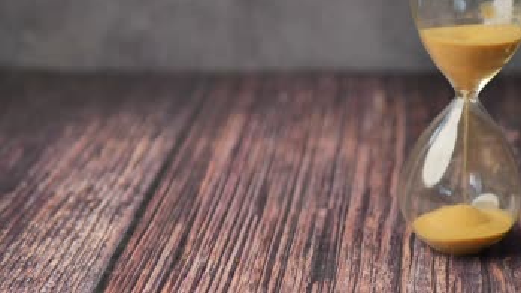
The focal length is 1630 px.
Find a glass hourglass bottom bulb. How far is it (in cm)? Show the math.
Position in the image: (460, 181)
Edges: (456, 253), (465, 97)
Size in pixels = √((465 − 456)² + (253 − 97)²) = 156 px
Real size ≈ 6.9 cm
Depth = focal length × real size ÷ size in pixels = 1630 × 6.9 ÷ 156 = 72.1 cm
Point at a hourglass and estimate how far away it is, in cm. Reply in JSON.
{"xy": [468, 56], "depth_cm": 68.5}
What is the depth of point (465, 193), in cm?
72.5
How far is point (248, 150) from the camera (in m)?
0.879
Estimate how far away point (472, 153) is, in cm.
72.2
